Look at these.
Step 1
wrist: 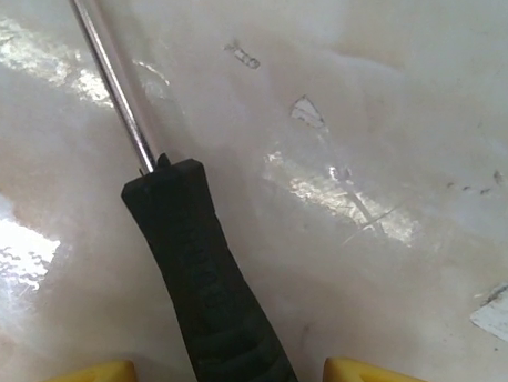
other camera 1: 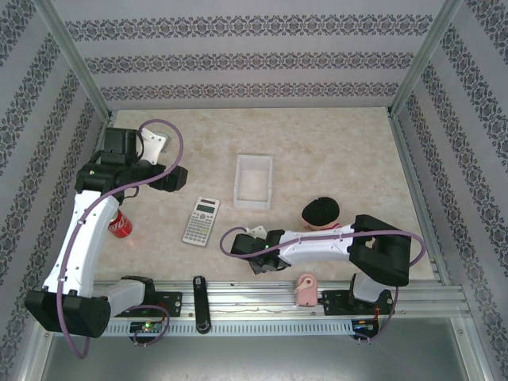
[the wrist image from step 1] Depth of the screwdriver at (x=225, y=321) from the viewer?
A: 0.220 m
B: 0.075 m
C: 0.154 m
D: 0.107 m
B: 0.075 m
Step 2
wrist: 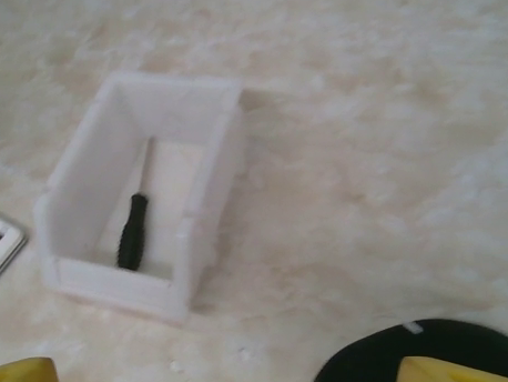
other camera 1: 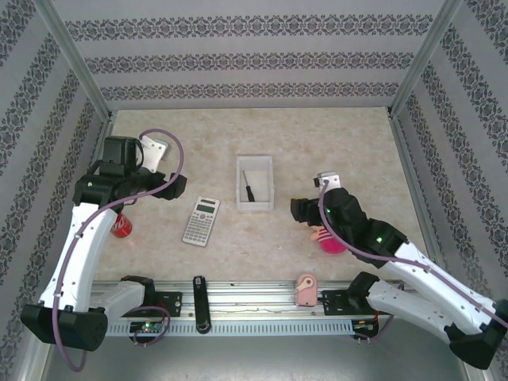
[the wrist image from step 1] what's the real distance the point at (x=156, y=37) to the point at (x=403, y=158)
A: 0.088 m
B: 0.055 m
B: 0.055 m
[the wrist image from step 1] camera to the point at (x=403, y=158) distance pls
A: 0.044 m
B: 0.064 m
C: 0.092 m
C: 0.092 m
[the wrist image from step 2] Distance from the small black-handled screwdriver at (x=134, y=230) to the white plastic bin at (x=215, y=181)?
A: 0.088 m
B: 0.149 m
A: 0.088 m
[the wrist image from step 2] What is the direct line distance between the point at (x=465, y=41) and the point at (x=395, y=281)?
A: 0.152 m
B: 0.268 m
B: 0.268 m
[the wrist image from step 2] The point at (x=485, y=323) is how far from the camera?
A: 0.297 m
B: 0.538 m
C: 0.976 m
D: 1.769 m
A: 0.297 m
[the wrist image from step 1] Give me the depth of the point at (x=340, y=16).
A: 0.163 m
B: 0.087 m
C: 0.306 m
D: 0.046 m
B: 0.087 m
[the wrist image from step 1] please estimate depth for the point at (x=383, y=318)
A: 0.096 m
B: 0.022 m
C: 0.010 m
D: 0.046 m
A: 0.096 m
